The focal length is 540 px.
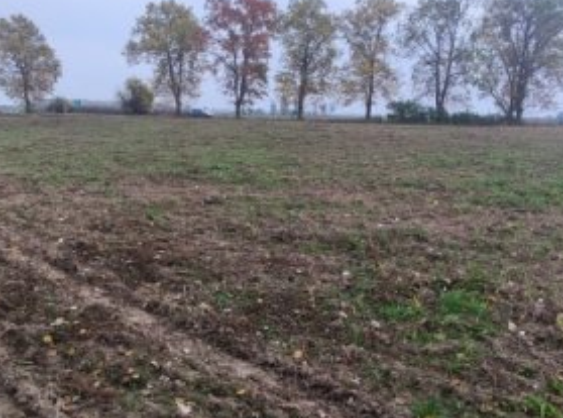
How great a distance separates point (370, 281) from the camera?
6.50 m

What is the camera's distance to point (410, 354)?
4817 millimetres

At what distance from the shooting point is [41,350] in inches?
189

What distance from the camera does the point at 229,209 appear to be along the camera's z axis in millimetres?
10370

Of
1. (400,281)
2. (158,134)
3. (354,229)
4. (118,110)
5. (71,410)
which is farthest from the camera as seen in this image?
(118,110)

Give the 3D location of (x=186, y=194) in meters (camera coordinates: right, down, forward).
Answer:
(-2.10, -0.26, 11.82)

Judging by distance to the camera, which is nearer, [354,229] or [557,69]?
[354,229]

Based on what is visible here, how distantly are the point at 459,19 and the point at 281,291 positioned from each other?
4752 cm

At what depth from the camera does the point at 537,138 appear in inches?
1107

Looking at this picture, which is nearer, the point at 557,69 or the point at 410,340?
the point at 410,340

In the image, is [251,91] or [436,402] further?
[251,91]

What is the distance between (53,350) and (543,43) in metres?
48.9

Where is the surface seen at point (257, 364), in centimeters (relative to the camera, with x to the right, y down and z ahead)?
(-22, 139, 464)

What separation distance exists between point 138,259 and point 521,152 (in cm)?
1776

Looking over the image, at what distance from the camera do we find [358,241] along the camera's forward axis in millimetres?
8094

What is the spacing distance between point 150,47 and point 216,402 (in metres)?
49.7

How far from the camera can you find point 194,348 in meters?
4.92

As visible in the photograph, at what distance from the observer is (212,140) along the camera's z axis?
25207 millimetres

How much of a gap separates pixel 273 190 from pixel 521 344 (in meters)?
7.92

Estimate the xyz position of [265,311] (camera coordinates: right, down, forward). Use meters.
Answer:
(-0.18, 1.12, 5.67)

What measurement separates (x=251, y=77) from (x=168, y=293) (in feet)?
154

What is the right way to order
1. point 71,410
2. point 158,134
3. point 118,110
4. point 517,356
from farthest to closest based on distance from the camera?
point 118,110
point 158,134
point 517,356
point 71,410

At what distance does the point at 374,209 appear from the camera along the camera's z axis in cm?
1057
